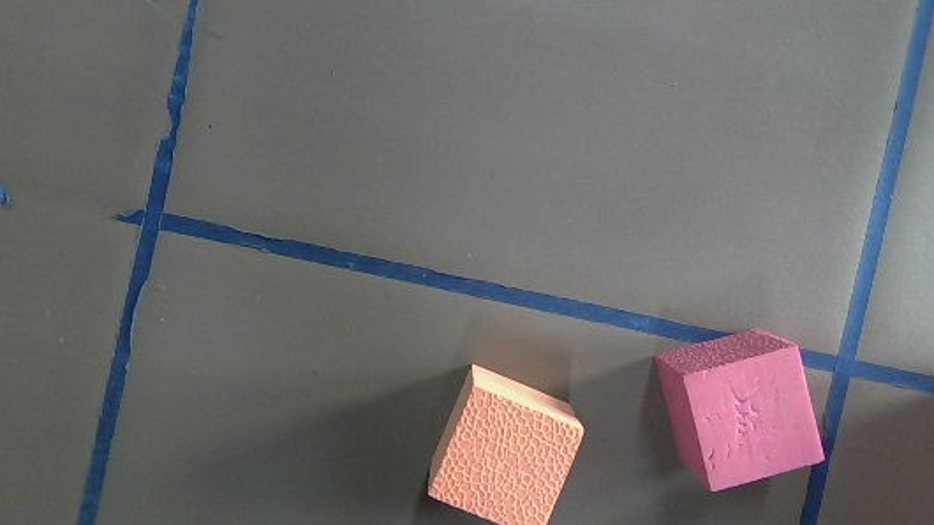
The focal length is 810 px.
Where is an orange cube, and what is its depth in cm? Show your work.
Pixel: (504, 453)
Edges: (446, 428), (564, 476)
Span in the image = sqrt((564 - 446)**2 + (476 - 428)**2) = 127 px
Actual span ~ 6.3 cm
Distance = focal length * actual span / span in the image = 810 * 6.3 / 127 = 40.2 cm
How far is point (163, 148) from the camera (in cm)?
45.3
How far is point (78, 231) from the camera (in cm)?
45.3
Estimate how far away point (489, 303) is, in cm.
46.0
